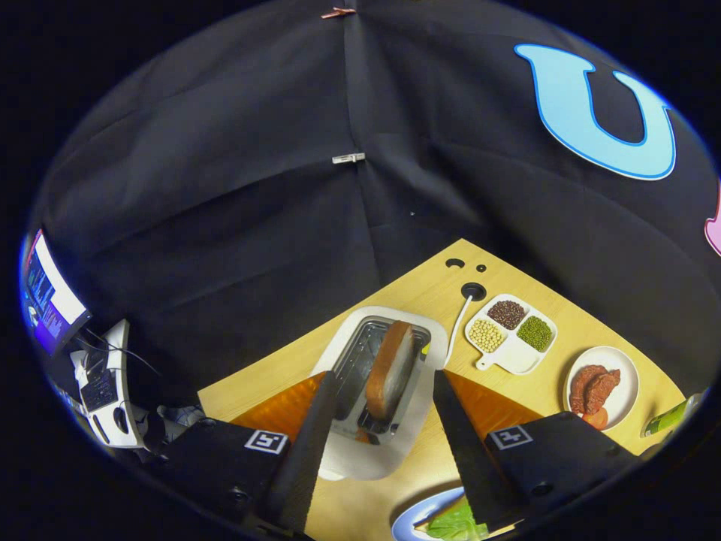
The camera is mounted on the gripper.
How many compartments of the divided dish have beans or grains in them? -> Three of the compartments have beans or grains in them.
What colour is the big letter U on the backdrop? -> The letter U is light blue.
Compared with the white toaster near 358,457, is the wooden table near 424,282 closer to the camera? (Y/N) -> N
For this image, determine the depth of the white divided dish near 511,358. (Unit: cm) -> 34.0 cm
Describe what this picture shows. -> A gripper reaches over a light wooden table holding a white toaster with a slice of bread, a divided dish of beans and plates of food, with a black cloth backdrop behind.
